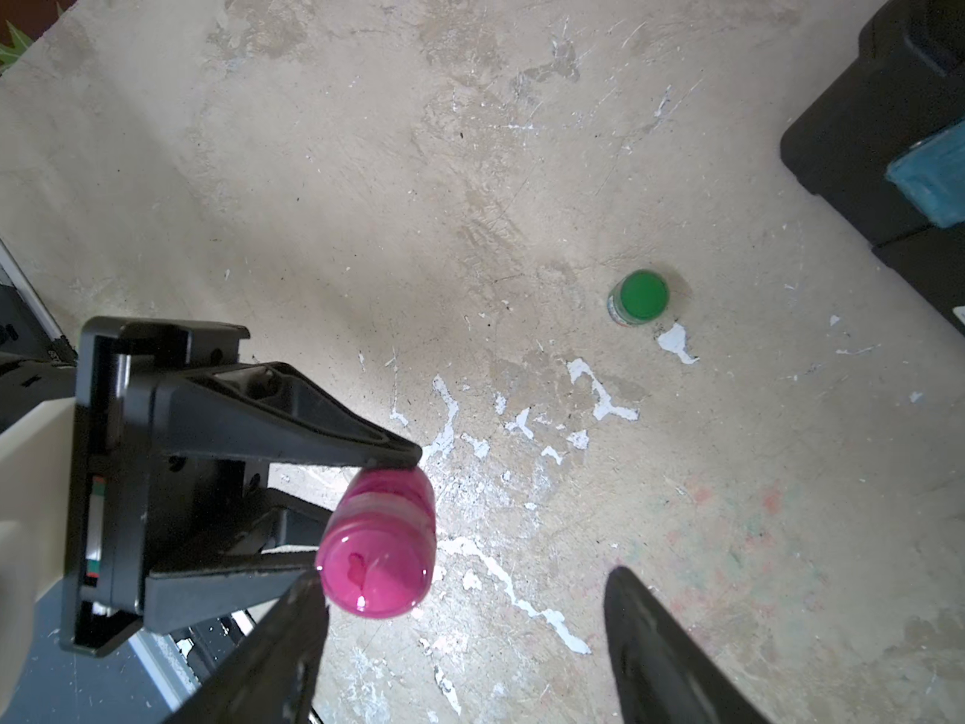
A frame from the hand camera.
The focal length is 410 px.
lateral correction for the pink jar	left: 0.9 inches
the pink jar forward separation from fingertips along the gripper's axis	0.6 inches
